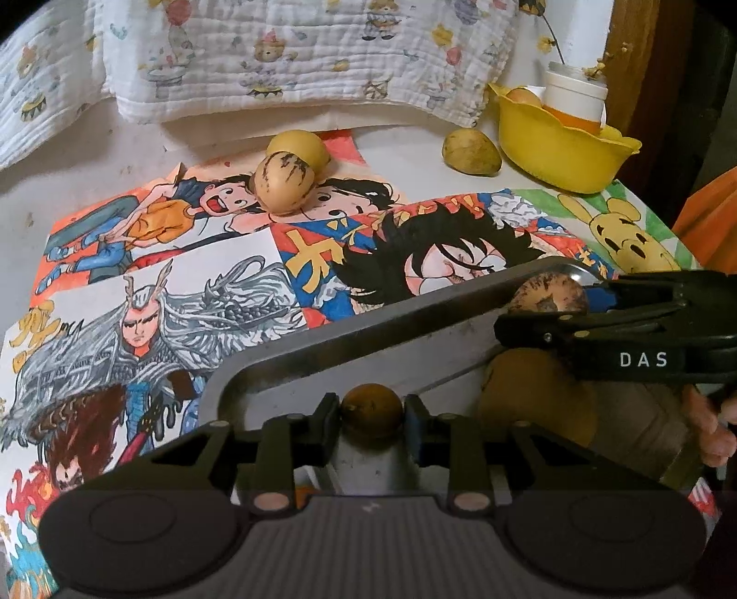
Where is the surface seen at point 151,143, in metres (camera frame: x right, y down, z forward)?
(-0.235, -0.186, 0.271)

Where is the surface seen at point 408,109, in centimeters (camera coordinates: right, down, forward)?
(4.5, -26.1, 36.7)

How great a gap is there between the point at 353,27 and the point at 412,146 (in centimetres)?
18.3

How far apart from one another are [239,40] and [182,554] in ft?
1.141

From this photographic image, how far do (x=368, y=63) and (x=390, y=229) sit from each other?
19.9 cm

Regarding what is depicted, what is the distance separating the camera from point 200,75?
209 mm

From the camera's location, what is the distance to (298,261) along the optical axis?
234 millimetres

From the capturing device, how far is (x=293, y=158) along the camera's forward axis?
0.256 meters

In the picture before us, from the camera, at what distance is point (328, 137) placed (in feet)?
1.180

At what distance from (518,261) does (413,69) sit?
0.816 feet

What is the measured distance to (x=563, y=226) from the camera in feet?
1.024

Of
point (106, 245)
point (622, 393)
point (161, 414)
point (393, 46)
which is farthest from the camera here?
point (393, 46)

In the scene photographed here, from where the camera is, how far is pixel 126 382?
16.0cm

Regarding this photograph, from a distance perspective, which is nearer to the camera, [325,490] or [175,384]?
[325,490]

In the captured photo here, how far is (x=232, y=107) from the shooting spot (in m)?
0.251

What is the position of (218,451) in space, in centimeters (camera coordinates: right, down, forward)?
(-4.0, 3.5, 7.8)

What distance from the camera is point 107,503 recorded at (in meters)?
0.044

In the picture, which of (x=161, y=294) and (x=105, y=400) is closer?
(x=105, y=400)

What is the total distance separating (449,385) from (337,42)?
0.335 m

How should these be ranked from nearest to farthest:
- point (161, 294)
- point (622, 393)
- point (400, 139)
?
point (622, 393) < point (161, 294) < point (400, 139)

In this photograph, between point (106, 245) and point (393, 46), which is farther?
point (393, 46)

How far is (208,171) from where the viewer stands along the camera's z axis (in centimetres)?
32.0

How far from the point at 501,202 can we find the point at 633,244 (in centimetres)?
18.3
